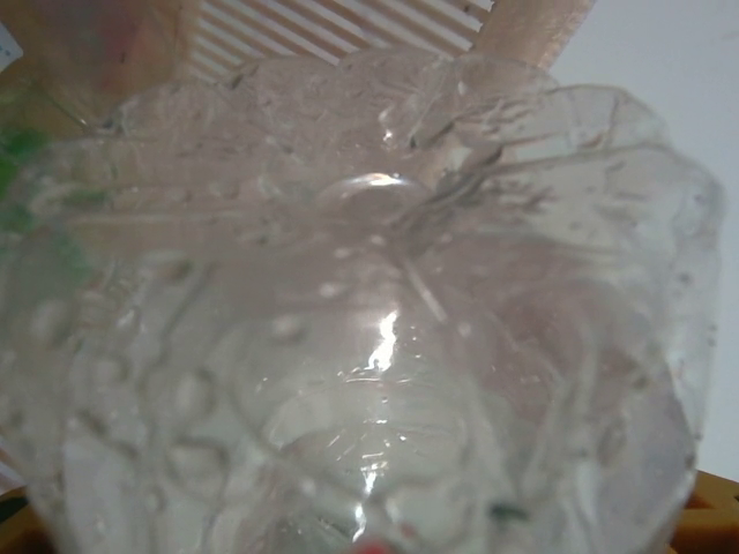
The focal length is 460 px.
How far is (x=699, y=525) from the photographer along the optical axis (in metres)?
0.058

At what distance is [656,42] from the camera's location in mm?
372

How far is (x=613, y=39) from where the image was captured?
0.382 metres

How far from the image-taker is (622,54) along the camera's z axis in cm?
38.4

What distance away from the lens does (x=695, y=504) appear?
61mm

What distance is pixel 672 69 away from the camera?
37.8 cm
